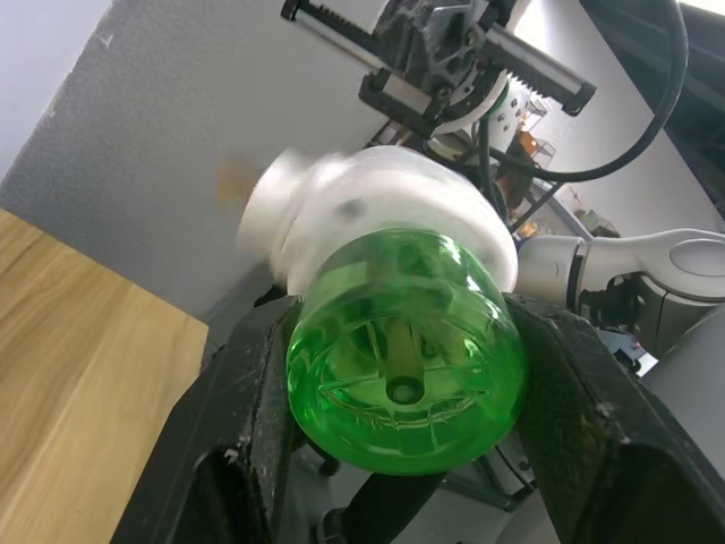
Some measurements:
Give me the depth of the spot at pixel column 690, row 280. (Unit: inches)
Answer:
10.3 inches.
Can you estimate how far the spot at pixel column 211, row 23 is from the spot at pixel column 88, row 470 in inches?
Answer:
21.3 inches.
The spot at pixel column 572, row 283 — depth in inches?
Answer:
12.2 inches.
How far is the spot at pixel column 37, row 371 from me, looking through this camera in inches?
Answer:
13.9 inches.
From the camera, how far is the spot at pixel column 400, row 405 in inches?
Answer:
3.3 inches.
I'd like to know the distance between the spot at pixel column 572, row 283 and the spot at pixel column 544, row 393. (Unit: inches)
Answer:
10.4 inches.
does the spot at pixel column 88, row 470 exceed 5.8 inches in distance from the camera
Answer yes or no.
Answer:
Yes.
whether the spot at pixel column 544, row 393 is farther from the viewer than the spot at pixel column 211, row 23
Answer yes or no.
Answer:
No.
